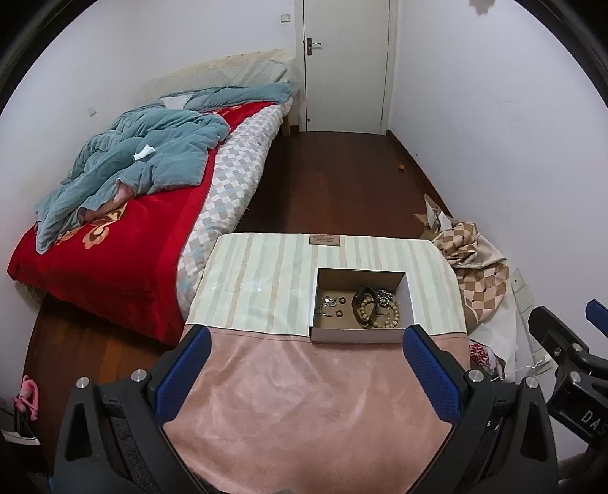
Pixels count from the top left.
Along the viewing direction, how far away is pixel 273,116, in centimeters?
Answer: 123.2
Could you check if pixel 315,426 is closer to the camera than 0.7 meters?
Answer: yes
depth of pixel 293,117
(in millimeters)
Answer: 2046
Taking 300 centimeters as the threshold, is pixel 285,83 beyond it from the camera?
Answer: no
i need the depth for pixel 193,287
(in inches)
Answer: 19.0
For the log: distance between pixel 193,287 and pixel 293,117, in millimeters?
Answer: 2164
